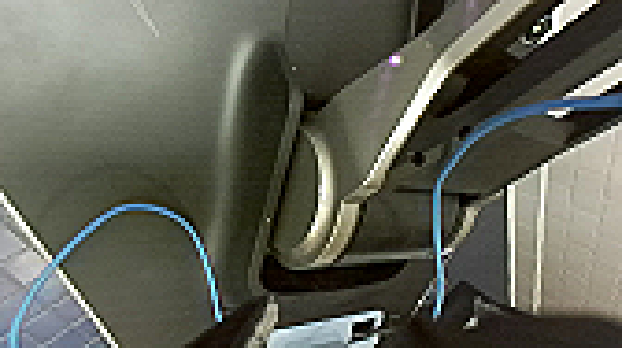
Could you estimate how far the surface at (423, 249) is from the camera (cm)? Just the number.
29.2
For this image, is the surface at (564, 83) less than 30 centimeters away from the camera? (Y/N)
Y
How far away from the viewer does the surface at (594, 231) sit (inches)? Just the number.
41.2
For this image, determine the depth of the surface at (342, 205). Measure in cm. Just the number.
22.6
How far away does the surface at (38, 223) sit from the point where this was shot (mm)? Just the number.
211
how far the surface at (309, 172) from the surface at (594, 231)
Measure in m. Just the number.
1.226
